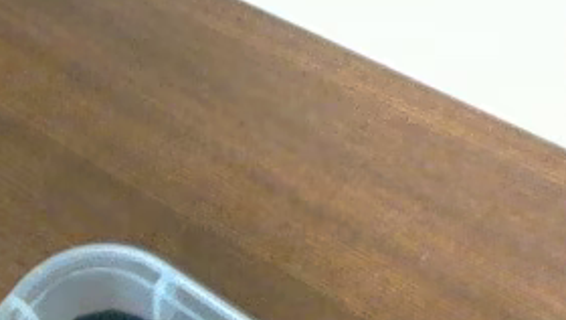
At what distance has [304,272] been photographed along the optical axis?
1.065 ft

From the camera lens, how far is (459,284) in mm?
332

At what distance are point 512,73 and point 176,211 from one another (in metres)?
0.190

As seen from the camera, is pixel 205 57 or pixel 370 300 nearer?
pixel 370 300

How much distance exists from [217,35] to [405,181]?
0.467 ft

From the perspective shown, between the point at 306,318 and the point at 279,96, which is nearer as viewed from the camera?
the point at 306,318

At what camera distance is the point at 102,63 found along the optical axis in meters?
0.385

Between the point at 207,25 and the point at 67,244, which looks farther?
the point at 207,25

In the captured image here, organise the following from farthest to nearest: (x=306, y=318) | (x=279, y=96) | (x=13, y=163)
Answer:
(x=279, y=96) → (x=13, y=163) → (x=306, y=318)

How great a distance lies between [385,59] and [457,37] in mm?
46

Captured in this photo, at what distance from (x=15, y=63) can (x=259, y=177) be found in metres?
0.162

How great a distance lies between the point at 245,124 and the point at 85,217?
0.103 meters

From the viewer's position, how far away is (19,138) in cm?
34.9

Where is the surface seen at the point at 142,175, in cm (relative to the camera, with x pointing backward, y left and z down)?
(-34.5, 7.5, 0.8)

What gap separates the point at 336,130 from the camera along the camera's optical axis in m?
0.376

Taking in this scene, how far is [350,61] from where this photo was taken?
406 mm

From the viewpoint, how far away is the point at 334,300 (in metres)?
0.318

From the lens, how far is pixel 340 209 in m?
0.348

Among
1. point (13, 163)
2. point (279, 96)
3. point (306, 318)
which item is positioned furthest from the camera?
point (279, 96)

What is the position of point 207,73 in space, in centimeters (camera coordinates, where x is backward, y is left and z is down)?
(-39.0, 4.5, -5.0)

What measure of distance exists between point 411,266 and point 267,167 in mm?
89

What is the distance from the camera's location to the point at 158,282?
0.173m

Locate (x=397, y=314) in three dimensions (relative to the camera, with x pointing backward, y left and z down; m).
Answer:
(-0.318, -0.053, 0.074)
